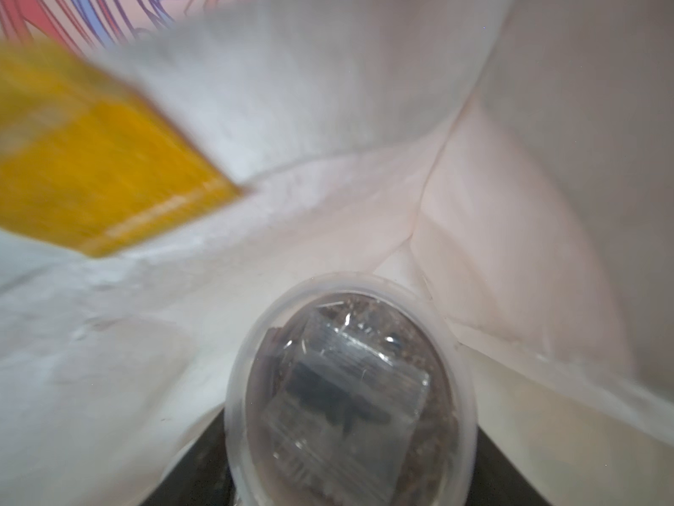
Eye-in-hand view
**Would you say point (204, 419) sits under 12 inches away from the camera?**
yes

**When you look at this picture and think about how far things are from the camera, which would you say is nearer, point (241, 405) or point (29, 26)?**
point (241, 405)

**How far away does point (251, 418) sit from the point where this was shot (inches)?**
around 3.5 inches

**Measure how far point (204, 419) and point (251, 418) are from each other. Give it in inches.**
around 4.6 inches

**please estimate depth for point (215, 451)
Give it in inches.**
around 2.8 inches

